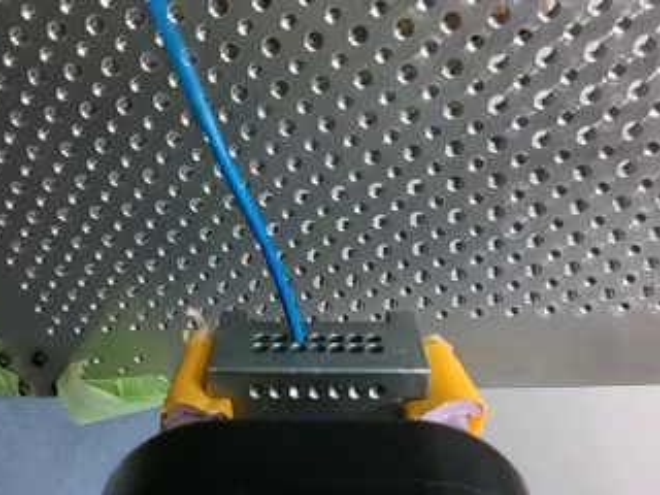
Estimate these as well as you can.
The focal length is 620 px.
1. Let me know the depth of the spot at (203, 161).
about 32.6 cm
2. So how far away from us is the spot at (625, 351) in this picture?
about 37.9 cm
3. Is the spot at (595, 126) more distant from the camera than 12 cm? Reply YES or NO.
YES
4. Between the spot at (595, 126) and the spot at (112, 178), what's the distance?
about 24.7 cm
